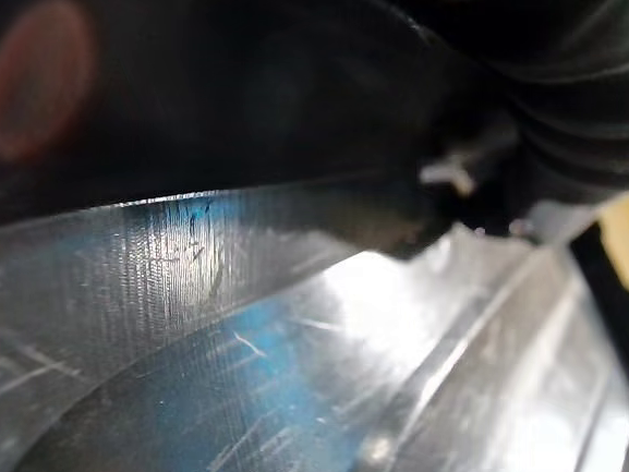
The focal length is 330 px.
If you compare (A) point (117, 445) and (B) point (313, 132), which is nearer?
(A) point (117, 445)

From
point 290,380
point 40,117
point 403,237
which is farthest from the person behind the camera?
point 403,237

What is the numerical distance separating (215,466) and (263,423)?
0.02 metres

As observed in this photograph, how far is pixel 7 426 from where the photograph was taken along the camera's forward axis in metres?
0.07

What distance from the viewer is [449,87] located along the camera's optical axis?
0.12 m

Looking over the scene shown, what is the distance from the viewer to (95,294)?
0.269 ft

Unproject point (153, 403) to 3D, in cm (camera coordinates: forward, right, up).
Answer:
(8.1, -3.9, -4.1)

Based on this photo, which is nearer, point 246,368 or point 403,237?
point 246,368

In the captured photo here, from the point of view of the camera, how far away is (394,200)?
148 millimetres

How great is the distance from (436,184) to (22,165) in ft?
0.54

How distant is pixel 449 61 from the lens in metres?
0.12

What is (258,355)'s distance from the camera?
0.10m

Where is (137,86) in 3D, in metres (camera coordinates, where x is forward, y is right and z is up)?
(0.082, -0.041, 0.035)

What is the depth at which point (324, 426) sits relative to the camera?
12.2cm

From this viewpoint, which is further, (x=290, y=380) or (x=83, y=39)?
(x=290, y=380)

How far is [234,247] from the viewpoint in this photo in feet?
0.33

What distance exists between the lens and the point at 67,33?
7.4 centimetres

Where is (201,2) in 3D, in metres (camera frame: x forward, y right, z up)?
(0.082, -0.026, 0.054)

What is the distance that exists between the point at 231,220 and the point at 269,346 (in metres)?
0.04

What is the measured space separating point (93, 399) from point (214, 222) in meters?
0.05

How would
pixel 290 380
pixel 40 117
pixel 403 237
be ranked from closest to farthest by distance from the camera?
pixel 40 117 → pixel 290 380 → pixel 403 237

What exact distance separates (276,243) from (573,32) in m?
0.09

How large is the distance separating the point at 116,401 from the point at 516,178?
15.8 centimetres
